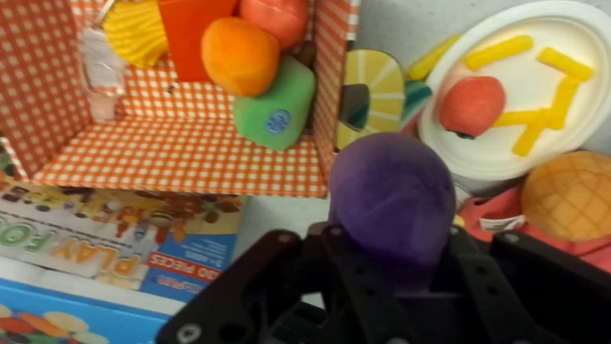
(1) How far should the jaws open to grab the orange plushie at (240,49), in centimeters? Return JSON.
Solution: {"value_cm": 5.4}
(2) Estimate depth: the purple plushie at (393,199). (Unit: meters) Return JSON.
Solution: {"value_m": 0.118}
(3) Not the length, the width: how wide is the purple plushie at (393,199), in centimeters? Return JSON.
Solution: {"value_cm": 5.2}
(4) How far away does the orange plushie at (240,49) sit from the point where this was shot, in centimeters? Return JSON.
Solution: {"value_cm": 23.6}
